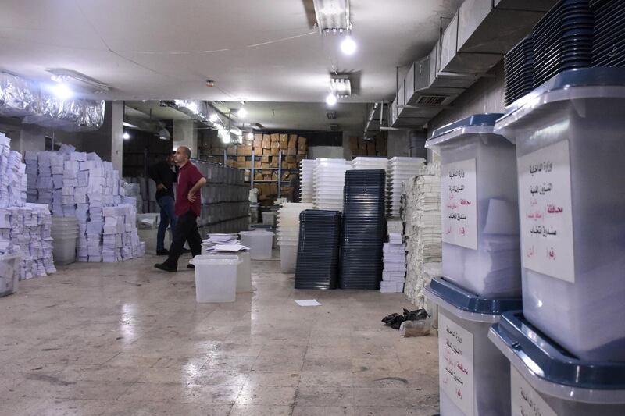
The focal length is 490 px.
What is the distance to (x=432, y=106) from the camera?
614cm

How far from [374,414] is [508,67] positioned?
1.63 meters

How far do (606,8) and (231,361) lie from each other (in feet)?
8.59

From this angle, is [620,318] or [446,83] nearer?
[620,318]

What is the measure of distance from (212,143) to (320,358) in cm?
1298

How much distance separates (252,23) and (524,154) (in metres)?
4.02

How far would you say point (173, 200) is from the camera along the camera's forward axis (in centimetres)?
778

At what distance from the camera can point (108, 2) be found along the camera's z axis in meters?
4.34

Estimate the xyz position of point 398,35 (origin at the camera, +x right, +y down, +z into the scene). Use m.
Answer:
(0.88, -1.77, 5.05)

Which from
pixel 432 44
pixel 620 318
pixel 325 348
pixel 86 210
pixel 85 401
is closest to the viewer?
pixel 620 318

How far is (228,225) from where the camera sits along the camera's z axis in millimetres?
10531

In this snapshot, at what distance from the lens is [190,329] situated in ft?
12.4

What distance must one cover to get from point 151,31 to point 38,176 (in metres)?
3.42

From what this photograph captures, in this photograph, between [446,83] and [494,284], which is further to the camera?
[446,83]

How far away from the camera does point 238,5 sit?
14.3 ft

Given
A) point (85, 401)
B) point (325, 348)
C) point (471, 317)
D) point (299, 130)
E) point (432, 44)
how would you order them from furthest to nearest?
point (299, 130), point (432, 44), point (325, 348), point (85, 401), point (471, 317)

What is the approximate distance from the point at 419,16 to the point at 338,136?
1203 centimetres

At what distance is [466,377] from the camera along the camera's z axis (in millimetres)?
1684

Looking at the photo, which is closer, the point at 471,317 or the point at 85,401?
the point at 471,317

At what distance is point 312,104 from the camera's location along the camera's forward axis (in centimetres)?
1135

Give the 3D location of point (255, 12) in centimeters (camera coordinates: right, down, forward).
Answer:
(-52, -180, 451)

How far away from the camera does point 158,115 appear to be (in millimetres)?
13234

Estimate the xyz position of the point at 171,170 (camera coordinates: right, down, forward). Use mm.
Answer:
(-2280, -606, 7957)
